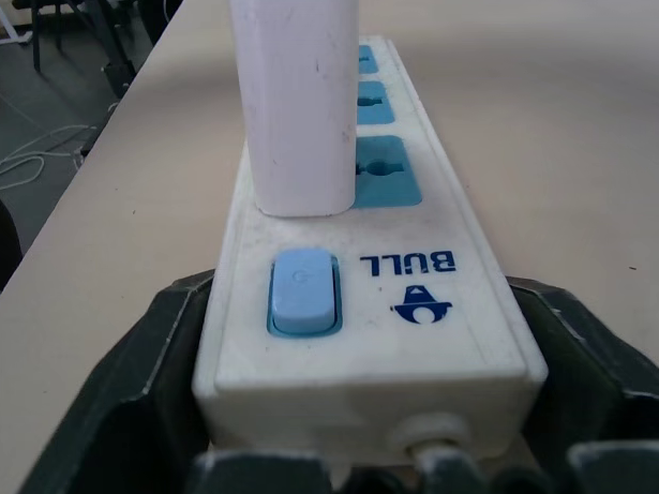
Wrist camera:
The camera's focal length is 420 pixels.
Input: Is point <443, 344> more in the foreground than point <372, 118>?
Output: Yes
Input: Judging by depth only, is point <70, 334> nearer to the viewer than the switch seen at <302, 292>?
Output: No
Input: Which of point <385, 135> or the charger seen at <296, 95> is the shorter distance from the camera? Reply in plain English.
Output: Of the two, point <385, 135> and the charger seen at <296, 95>, the one nearest the camera is the charger seen at <296, 95>.
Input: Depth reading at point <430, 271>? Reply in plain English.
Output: Point <430, 271> sits 7.8 centimeters from the camera.
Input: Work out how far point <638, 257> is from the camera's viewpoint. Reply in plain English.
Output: The distance between the lens and point <638, 257> is 12.6 centimeters.
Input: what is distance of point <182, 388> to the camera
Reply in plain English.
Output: Point <182, 388> lies at roughly 6.3 centimeters from the camera.
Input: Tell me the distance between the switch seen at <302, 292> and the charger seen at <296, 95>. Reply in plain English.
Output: The estimated distance from the charger seen at <296, 95> to the switch seen at <302, 292> is 3.4 centimeters.
